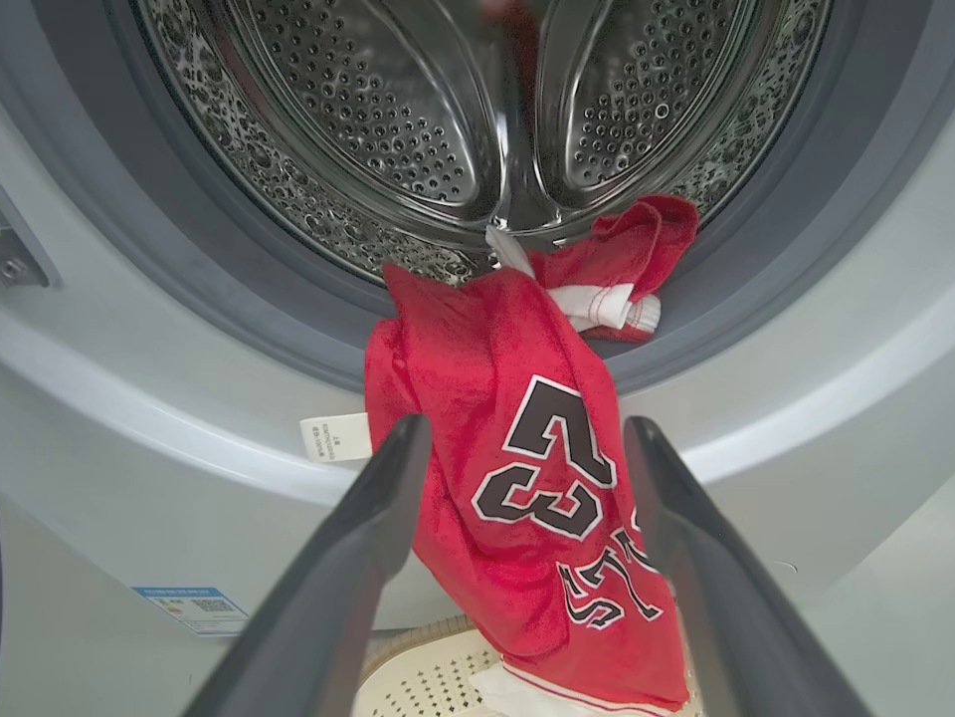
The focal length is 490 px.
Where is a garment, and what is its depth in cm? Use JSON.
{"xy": [483, 361], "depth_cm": 23.0}
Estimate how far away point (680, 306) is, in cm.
23.7
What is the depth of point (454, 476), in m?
0.250
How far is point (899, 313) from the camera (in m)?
0.220
